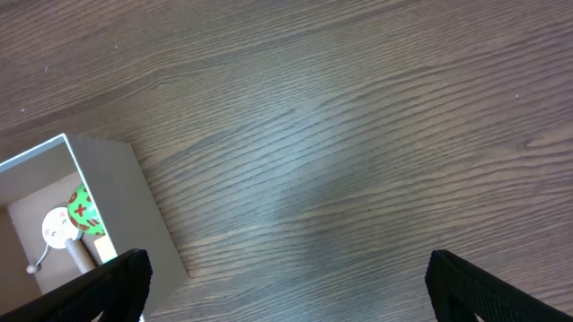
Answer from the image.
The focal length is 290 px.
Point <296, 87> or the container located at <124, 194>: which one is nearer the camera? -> the container located at <124, 194>
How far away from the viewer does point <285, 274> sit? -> 34.8 centimetres
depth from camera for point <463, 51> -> 34.4 centimetres
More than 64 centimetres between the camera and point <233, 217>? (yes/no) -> no
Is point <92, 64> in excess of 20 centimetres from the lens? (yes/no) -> yes
